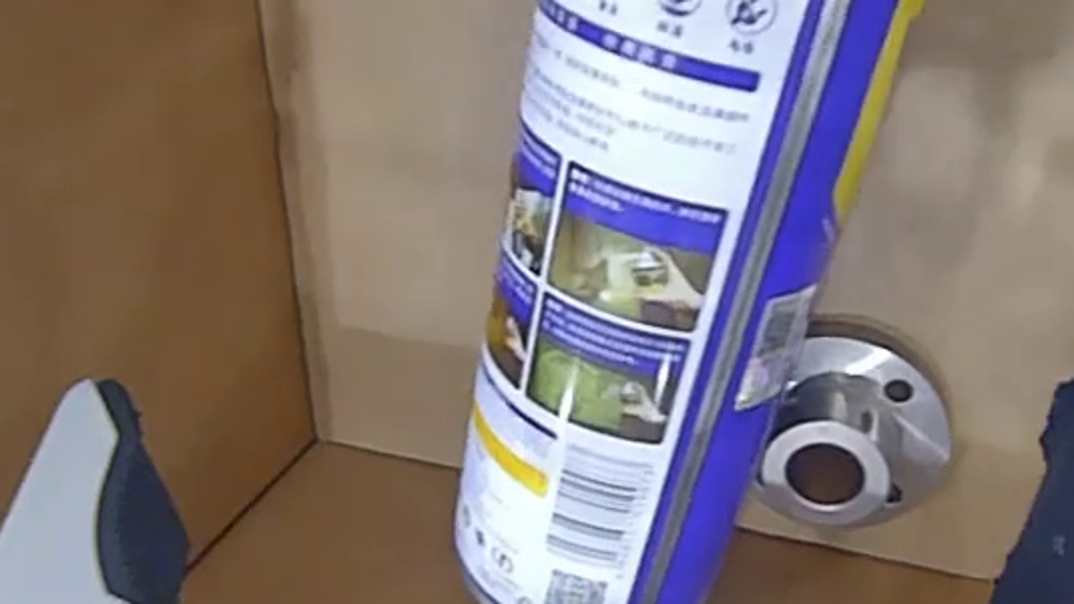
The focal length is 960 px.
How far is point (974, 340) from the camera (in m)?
0.218
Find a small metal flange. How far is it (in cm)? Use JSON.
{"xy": [848, 458], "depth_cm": 22.4}
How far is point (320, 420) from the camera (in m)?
0.287
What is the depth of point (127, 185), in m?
0.199
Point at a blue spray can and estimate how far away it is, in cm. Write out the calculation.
Pixel: (669, 253)
Opposite edges: (520, 96), (869, 150)
Size in the image = √((869 − 520)² + (150 − 96)²) = 353 px
Physical size ≈ 6.0 cm
Depth = focal length × physical size / size in the image = 960 × 6.0 / 353 = 16.3 cm
